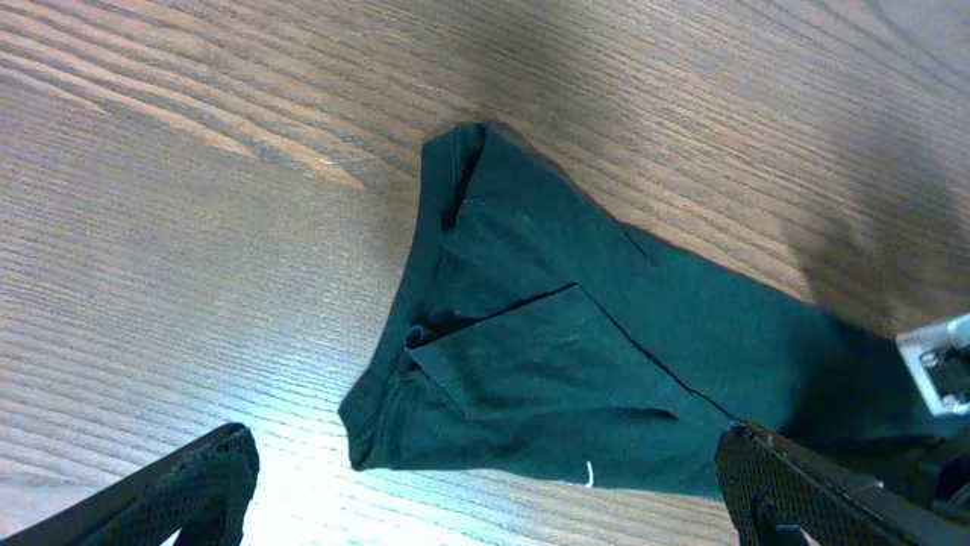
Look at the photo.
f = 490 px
Question: How should I move, left or right, to get my gripper in line with the dark garment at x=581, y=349?
Answer: right

Question: What is the forward (approach-axis) distance from the jaw tips to the dark garment?
Answer: roughly 6.8 inches

